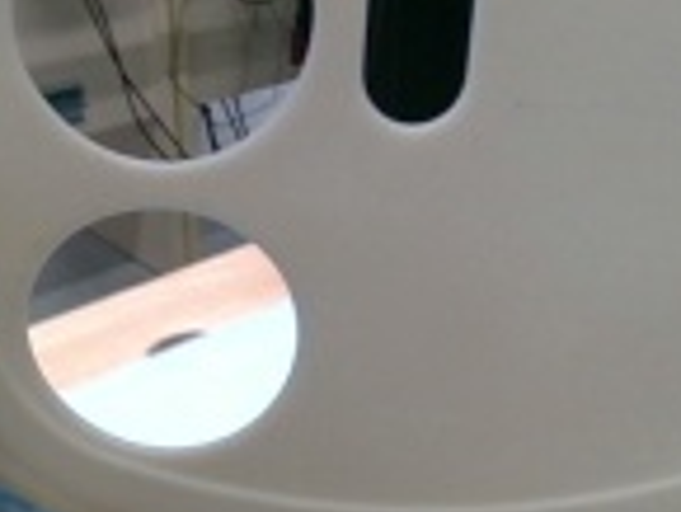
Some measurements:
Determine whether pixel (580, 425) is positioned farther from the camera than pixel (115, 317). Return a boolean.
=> False
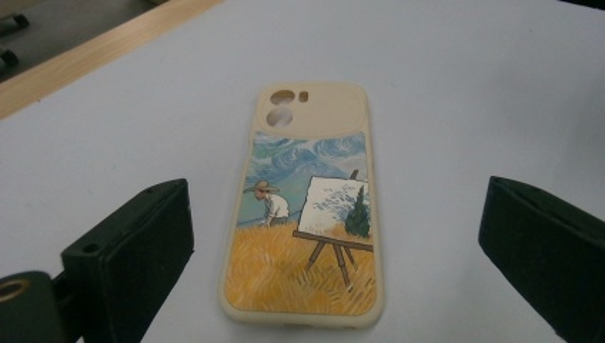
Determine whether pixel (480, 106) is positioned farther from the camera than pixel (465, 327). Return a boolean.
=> True
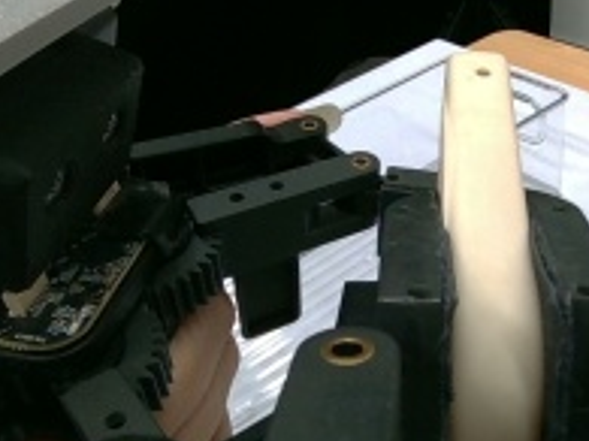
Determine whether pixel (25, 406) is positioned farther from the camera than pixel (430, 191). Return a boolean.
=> False
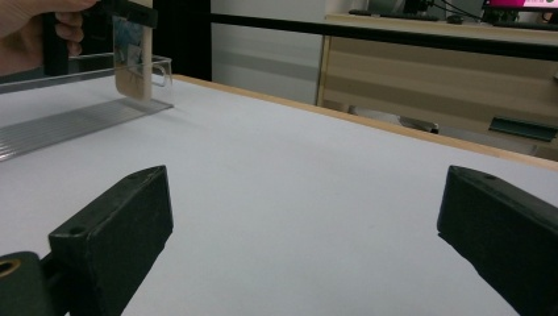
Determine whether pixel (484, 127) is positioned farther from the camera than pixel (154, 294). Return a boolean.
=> True
